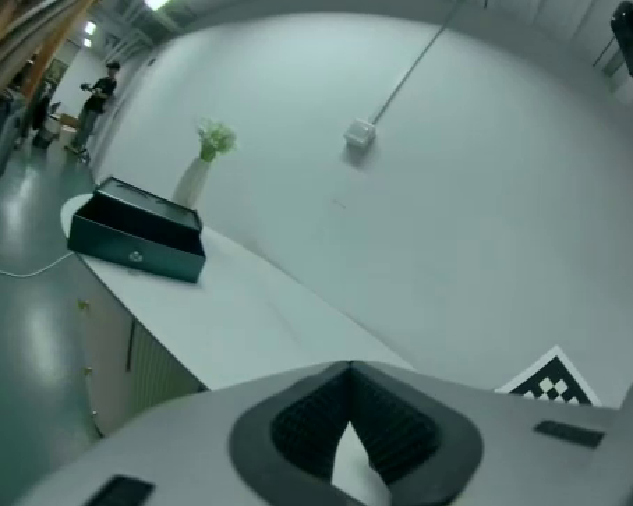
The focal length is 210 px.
Does the camera see the surface at <303, 234> at a greater distance than the surface at <400, 198>? Return a boolean.
Answer:
true
Does the camera see the surface at <395, 314> at a greater distance than the surface at <350, 372>? Return a boolean.
Answer:
true
Does the camera see the surface at <236, 349> at a greater distance than the surface at <345, 70>? Return a boolean.
Answer:
false
Find the real distance, not the image one, between the surface at <395, 314> and the surface at <400, 198>. (in millimeters) Roughly is fine.
Answer:
Estimated: 385 mm.
How far off is the surface at <495, 174> from whoever took this picture? (in millimeters) Roughly is fine.
Answer:
I'd estimate 531 mm.
If you stretched a string from the surface at <350, 372> straight to the surface at <495, 174>, how long would it be? (in millimeters) Roughly is fine.
Answer:
Roughly 793 mm in a straight line.
What is the direct line distance between the surface at <345, 70> and the surface at <303, 234>? (in millimeters) Roughly is fine.
Answer:
Close to 790 mm.
